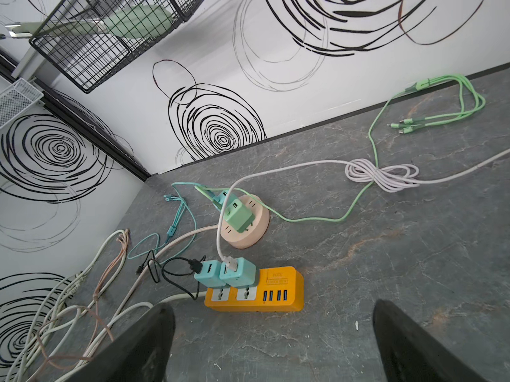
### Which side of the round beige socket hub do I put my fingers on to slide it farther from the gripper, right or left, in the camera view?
Right

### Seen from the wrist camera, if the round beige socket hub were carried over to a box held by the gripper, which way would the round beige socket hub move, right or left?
Right

